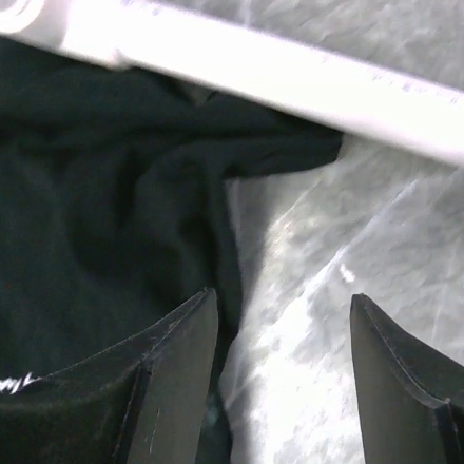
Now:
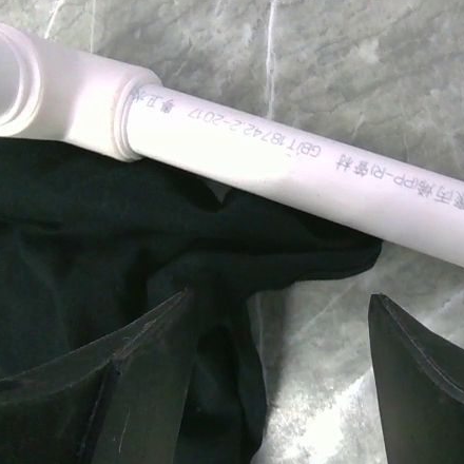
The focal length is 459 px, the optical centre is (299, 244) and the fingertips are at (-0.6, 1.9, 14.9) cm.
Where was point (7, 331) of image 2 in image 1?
[5, 238]
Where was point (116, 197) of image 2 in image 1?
[109, 97]
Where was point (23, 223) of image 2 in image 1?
[23, 130]
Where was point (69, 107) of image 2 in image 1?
[65, 12]
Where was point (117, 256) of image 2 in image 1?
[109, 156]
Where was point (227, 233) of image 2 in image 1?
[210, 128]
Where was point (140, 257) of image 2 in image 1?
[130, 158]
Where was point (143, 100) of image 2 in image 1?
[135, 9]
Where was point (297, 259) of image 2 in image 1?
[269, 154]
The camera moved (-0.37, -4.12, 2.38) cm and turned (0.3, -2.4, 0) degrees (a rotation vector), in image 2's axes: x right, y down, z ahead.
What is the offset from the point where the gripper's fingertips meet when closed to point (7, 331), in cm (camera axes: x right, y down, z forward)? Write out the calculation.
In image 1: (5, 238)
Lens distortion: small
Corrected for the turn = (5, 238) rotated by (-0.3, 2.4, 0) degrees = (31, 241)
Disparity in y = 241 - 331 = -90 px
Pixels from centre = 241 - 244 = -3 px
Depth = (focal length * move down - pixels from centre * move ahead) / disparity = (459 * (-4.12) - (-3) * 2.38) / (-90) = (-1891.08 - (-7.14)) / (-90) = -1883.94 / (-90) = 20.9 cm
Right of the camera = (x - centre x) * depth / focal length = (7 - 299) * 20.9 / 459 = -13.3 cm
Down from the camera = (y - centre y) * depth / focal length = (331 - 244) * 20.9 / 459 = 4.0 cm
Offset = (right, down, depth) - fingertips = (-13.3, 4.0, 20.9) - (-0.6, 1.9, 14.9) = (-12.7, 2.1, 6.0) cm
Between the fingers? no
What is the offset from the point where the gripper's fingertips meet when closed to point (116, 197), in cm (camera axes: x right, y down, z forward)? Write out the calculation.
In image 1: (109, 97)
Lens distortion: small
Corrected for the turn = (109, 97) rotated by (-0.3, 2.4, 0) degrees = (131, 102)
Disparity in y = 102 - 197 = -95 px
Pixels from centre = 102 - 244 = -142 px
Depth = (focal length * move down - pixels from centre * move ahead) / disparity = (459 * (-4.12) - (-142) * 2.38) / (-95) = (-1891.08 - (-337.96)) / (-95) = -1553.12 / (-95) = 16.3 cm
Right of the camera = (x - centre x) * depth / focal length = (116 - 299) * 16.3 / 459 = -6.5 cm
Down from the camera = (y - centre y) * depth / focal length = (197 - 244) * 16.3 / 459 = -1.7 cm
Offset = (right, down, depth) - fingertips = (-6.5, -1.7, 16.3) - (-0.6, 1.9, 14.9) = (-5.9, -3.6, 1.4) cm
Between the fingers? no
